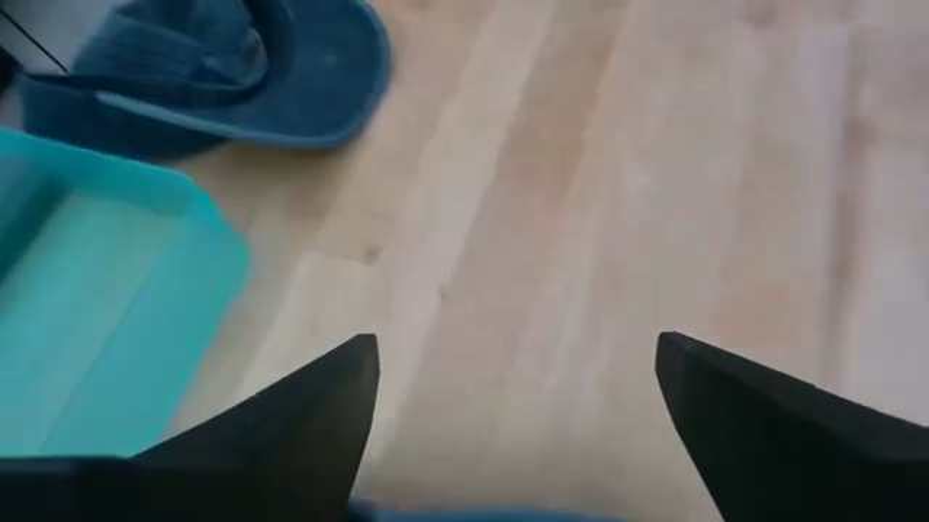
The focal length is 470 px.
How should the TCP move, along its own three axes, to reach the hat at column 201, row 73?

20.8 centimeters to the left, then 7.2 centimeters up, then 27.3 centimeters forward.

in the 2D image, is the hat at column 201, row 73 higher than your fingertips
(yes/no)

Yes.

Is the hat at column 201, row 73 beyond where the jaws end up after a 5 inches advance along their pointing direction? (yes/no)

Yes.

